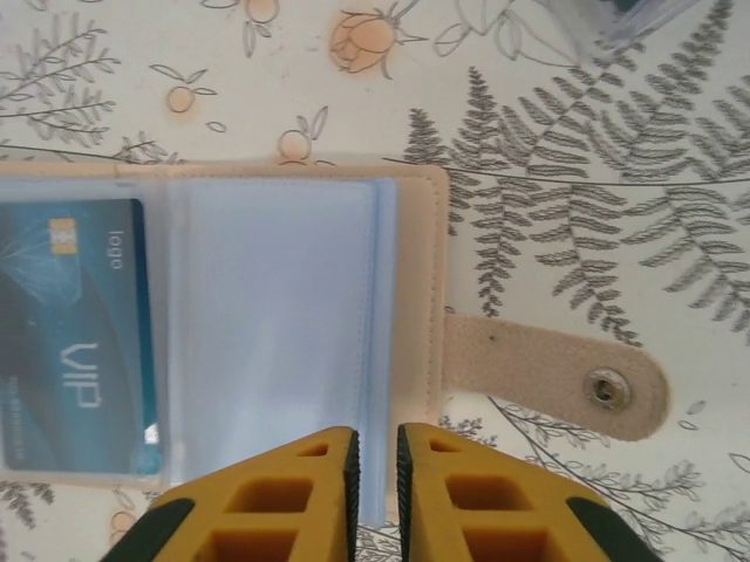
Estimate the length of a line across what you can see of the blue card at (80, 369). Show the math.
True size ≈ 9.0 cm
Endpoints: (80, 199), (80, 473)
Size in pixels = 473 − 199 = 274 px
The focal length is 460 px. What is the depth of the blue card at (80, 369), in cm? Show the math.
Distance from the camera = focal length × true size / size in pixels = 460 × 9.0 / 274 = 15.1 cm
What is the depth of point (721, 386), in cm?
12.6
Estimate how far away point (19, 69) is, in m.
0.147
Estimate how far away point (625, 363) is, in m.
0.129
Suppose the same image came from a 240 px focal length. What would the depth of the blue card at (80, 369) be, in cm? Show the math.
Distance from the camera = focal length × true size / size in pixels = 240 × 9.0 / 274 = 7.9 cm
